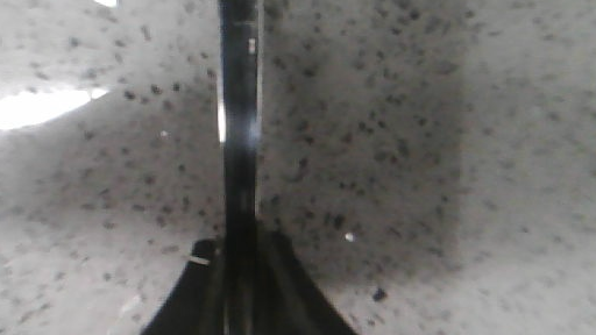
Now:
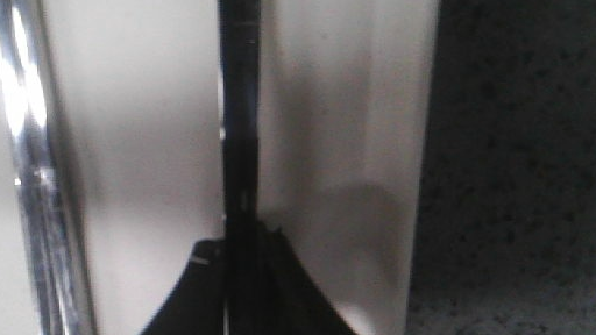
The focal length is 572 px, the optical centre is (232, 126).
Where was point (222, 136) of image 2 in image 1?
moved
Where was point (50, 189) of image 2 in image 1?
out of view
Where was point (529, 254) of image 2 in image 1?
out of view
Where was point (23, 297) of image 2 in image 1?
out of view
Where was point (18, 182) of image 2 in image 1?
out of view
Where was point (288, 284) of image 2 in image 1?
on the gripper
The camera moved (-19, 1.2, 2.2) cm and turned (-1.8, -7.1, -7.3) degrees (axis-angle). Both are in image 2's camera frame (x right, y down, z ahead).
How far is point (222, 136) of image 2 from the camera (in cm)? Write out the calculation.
Match in image 1: it moved, so can't triangulate
Estimated depth ≈ 12.0 cm
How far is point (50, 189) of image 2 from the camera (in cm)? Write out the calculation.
Match in image 1: out of view, so can't triangulate
Estimated depth ≈ 12.7 cm
